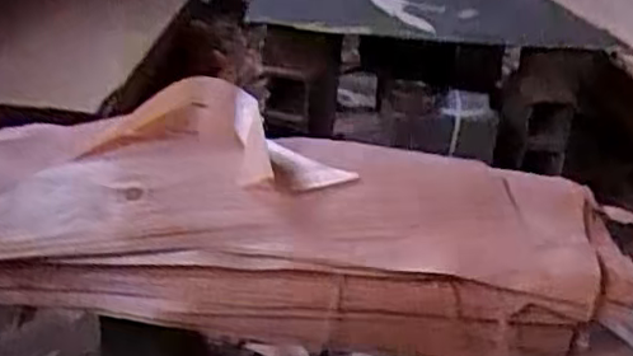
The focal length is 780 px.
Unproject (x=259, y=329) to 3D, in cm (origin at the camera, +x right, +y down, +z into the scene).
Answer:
(-12.5, 33.5, 171.1)

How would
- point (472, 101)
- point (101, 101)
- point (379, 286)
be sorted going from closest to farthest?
1. point (379, 286)
2. point (101, 101)
3. point (472, 101)

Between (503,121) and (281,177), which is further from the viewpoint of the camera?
(503,121)

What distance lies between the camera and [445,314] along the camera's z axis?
1.625 meters

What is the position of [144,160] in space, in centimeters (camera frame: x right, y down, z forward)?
(-39.5, -4.0, 177.0)

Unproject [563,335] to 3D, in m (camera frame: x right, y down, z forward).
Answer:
(0.519, 0.332, 1.690)

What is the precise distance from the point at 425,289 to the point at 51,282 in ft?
2.555

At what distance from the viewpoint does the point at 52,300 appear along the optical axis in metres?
1.649

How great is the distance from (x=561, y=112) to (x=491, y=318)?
4.160 ft

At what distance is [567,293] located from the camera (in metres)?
1.557

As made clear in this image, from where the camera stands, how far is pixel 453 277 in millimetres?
1558

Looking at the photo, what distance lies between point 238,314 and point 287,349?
53.0cm

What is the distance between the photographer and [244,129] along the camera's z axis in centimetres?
189.9

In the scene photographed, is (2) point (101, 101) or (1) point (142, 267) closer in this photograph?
(1) point (142, 267)

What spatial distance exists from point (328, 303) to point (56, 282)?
57.7 centimetres

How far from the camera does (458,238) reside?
1.661 m

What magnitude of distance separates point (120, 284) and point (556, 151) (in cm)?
175.3

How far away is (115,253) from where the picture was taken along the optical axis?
1652 mm

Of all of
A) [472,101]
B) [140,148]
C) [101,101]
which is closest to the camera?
[140,148]

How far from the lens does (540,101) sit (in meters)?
2.734

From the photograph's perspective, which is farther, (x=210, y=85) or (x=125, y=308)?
(x=210, y=85)

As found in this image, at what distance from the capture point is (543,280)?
1.584 metres

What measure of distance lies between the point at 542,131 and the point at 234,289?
4.987ft
